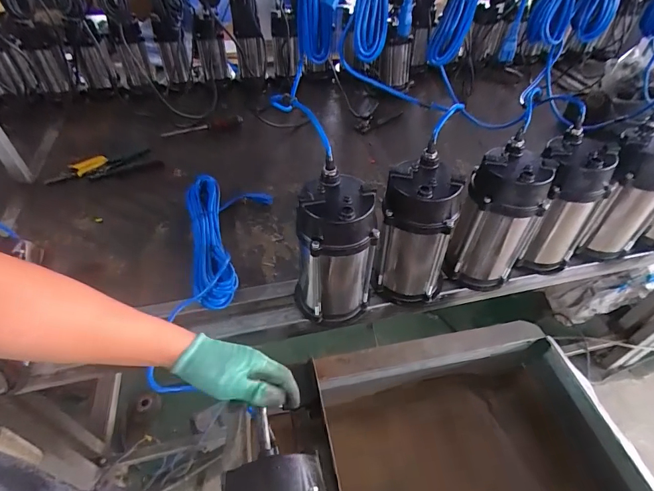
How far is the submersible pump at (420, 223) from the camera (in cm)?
66.3
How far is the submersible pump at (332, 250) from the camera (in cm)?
64.4
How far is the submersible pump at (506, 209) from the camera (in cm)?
69.8
